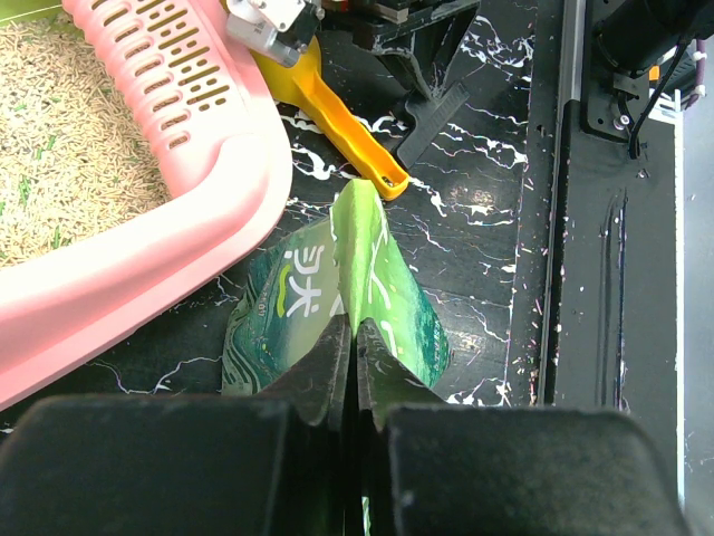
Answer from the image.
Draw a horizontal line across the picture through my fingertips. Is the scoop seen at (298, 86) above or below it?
In the picture, the scoop seen at (298, 86) is above the fingertips.
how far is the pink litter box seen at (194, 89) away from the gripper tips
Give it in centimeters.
Estimated at 18.2 centimeters.
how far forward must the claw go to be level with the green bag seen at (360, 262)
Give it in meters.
0.016 meters forward.
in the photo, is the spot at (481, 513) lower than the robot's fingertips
Yes.
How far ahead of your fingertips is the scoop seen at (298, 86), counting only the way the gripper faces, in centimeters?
Approximately 24.4 centimeters.
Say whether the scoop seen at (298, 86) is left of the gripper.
Yes.
